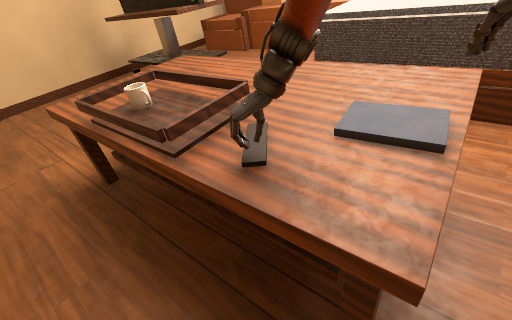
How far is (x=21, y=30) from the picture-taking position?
8.317 ft

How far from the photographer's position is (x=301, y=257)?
2.237ft

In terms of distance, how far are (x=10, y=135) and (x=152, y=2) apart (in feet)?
5.641

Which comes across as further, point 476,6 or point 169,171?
point 476,6

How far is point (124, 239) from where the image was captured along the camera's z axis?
3.445 ft

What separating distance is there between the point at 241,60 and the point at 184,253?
37.65 inches

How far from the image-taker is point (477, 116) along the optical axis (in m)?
1.336

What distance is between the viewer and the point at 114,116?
698 millimetres

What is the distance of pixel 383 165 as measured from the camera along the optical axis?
19.89 inches

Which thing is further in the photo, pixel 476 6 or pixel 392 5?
pixel 392 5

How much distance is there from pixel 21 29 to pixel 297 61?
3.377 meters

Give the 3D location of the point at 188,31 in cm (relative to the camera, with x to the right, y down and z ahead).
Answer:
(-104.9, -199.7, 396.8)

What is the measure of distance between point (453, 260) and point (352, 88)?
0.614 m

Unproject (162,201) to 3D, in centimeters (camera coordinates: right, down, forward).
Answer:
(-44.2, 19.6, 120.6)

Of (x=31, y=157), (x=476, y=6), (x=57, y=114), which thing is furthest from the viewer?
(x=31, y=157)

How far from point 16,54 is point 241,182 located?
330.1 cm

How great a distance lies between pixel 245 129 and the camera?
0.711m

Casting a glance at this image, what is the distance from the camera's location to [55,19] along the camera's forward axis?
2712mm

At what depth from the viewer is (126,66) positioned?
339.2 cm

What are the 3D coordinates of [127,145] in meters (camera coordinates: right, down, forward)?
(-0.372, -0.042, 0.740)

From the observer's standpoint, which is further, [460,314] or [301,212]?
[460,314]

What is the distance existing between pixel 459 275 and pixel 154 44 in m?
4.022

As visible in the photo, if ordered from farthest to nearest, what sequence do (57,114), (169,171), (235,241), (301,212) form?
(57,114) > (235,241) > (169,171) > (301,212)
